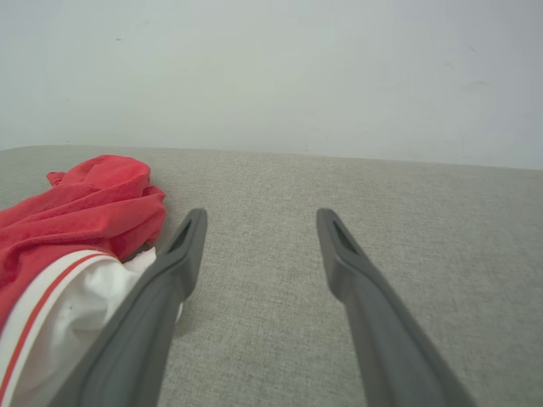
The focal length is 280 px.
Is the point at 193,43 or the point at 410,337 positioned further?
the point at 193,43

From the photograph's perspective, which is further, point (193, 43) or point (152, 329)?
point (193, 43)

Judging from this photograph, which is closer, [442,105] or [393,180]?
[393,180]

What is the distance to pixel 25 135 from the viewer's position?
0.73 m

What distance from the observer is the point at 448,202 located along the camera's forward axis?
27.7cm

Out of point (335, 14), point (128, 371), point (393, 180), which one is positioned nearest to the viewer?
point (128, 371)

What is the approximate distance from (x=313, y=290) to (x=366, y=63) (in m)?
0.41

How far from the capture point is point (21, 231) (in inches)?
6.45

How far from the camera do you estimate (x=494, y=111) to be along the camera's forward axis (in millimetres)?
447

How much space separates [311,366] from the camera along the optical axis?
0.15 m

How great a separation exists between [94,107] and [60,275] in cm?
63.5

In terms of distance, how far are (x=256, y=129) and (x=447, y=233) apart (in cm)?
40.8

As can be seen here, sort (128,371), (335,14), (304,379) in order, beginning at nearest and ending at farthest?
(128,371) → (304,379) → (335,14)

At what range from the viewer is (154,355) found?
0.201 feet

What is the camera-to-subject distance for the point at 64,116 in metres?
0.66

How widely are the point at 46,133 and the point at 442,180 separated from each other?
0.91 metres

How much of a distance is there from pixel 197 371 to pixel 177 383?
12mm

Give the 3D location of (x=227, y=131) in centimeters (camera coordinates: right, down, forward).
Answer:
(-9.4, -15.2, 57.7)

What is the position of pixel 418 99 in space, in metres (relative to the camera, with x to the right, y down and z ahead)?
(0.245, -0.174, 0.466)

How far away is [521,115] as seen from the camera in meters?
0.44

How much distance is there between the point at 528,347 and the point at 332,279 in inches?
6.27

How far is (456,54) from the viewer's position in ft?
1.38

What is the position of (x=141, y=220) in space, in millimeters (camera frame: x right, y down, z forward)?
(-100, 13, 207)
